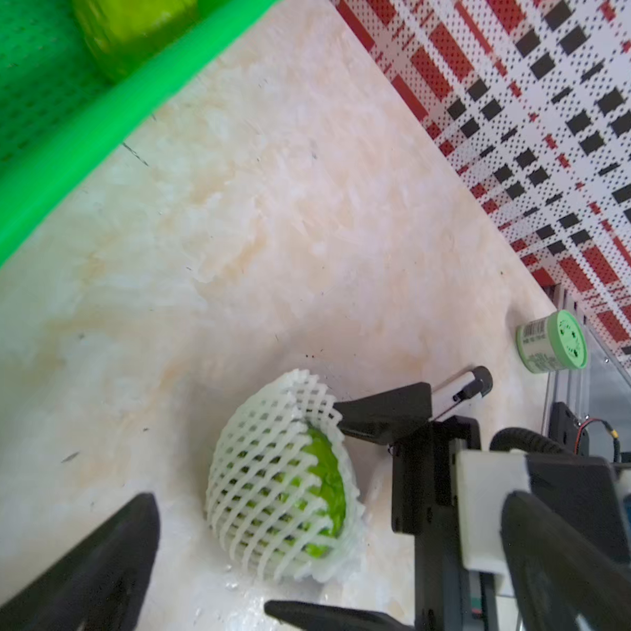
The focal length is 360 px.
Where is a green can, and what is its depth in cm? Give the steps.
Pixel: (550, 338)
Edge pixels: (521, 357), (583, 334)
Size in the image = √((583 − 521)² + (357 − 334)²) = 66 px
Physical size ≈ 8.2 cm
Depth = focal length × physical size ÷ size in the image = 360 × 8.2 ÷ 66 = 44.7 cm
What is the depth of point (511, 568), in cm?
9.2
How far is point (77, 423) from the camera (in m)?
0.180
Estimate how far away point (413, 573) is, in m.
0.267
